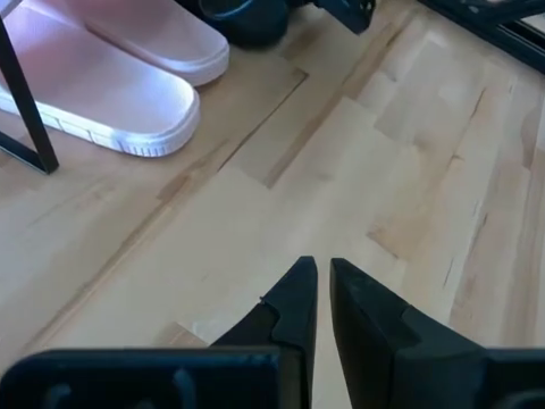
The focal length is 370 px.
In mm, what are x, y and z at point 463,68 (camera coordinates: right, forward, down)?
(268, 501, -190)

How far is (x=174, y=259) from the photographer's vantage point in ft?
0.904

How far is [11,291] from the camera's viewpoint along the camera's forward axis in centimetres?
24.1

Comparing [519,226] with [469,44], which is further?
[469,44]

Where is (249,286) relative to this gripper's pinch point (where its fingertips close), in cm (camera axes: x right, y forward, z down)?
(-3.3, 16.9, 4.2)

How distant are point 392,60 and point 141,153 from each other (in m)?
0.341

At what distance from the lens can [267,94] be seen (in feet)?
1.259

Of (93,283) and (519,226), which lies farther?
(519,226)

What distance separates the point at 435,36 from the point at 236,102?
347 mm

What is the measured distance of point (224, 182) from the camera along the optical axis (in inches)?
12.53

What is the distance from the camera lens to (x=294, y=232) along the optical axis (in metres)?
0.309

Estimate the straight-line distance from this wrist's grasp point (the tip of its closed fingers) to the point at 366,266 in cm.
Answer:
21.2

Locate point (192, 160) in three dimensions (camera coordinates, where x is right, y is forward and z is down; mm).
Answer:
(-69, 322, -38)

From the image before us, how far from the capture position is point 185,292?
0.266 metres

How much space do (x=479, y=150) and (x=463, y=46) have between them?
0.213m

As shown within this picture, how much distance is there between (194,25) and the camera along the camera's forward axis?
0.367 meters

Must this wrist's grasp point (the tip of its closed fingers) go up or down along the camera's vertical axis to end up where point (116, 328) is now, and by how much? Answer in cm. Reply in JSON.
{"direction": "down", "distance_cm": 6.1}

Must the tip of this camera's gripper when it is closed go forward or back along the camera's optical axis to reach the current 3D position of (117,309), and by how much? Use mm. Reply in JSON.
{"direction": "forward", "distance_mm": 141}

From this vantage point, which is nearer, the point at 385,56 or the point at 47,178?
the point at 47,178

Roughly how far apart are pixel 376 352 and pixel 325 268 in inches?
1.48

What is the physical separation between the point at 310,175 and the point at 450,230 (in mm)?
147

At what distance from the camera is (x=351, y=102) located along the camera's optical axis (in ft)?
1.339

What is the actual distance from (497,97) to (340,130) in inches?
10.56

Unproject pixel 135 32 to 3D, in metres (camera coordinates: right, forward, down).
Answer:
(-0.128, 0.351, -0.162)

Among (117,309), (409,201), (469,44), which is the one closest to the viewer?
(117,309)

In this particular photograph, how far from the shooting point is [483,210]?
1.220ft

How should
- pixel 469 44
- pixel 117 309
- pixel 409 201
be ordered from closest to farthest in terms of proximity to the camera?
pixel 117 309
pixel 409 201
pixel 469 44
